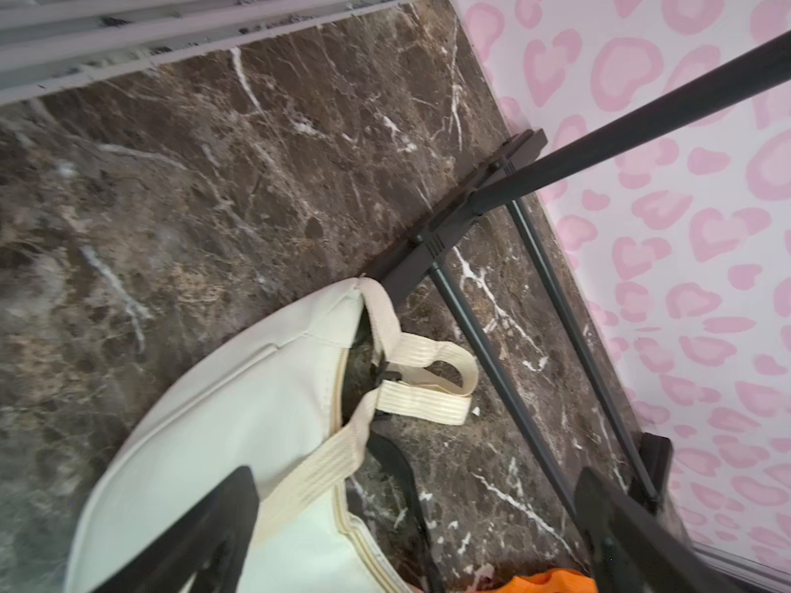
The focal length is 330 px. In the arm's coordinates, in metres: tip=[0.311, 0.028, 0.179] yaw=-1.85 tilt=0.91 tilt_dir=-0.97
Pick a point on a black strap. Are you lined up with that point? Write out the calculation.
Black strap: pixel (383, 449)
Spot straight below the gripper: (264, 418)
Error right in the picture ≈ 0.102 m
Error up in the picture ≈ -0.035 m
Picture right, in the arm's axes = (cos(yaw), sin(yaw)) = (cos(-1.85), sin(-1.85)) = (-0.276, -0.961)
Picture up, in the arm's axes = (-sin(yaw), cos(yaw)) = (0.961, -0.276)
Move = error right * picture right + error up * picture up = 0.102 * (-0.276, -0.961) + (-0.035) * (0.961, -0.276) = (-0.062, -0.088) m
Target = tip + move = (0.311, 0.028) + (-0.062, -0.088) = (0.249, -0.060) m
Length of the move = sqrt((-0.062)^2 + (-0.088)^2) = 0.108 m
Lined up (within 0.02 m)? 0.108 >= 0.02, so no
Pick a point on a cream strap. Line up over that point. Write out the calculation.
Cream strap: pixel (426, 396)
Spot straight below the gripper: (264, 418)
Error right in the picture ≈ 0.120 m
Error up in the picture ≈ 0.006 m
Picture right, in the arm's axes = (cos(yaw), sin(yaw)) = (cos(-1.85), sin(-1.85)) = (-0.276, -0.961)
Picture up, in the arm's axes = (-sin(yaw), cos(yaw)) = (0.961, -0.276)
Move = error right * picture right + error up * picture up = 0.120 * (-0.276, -0.961) + 0.006 * (0.961, -0.276) = (-0.027, -0.117) m
Target = tip + move = (0.311, 0.028) + (-0.027, -0.117) = (0.284, -0.089) m
Length of the move = sqrt((-0.027)^2 + (-0.117)^2) = 0.120 m
Lined up already (within 0.02 m)? 0.120 >= 0.02, so no
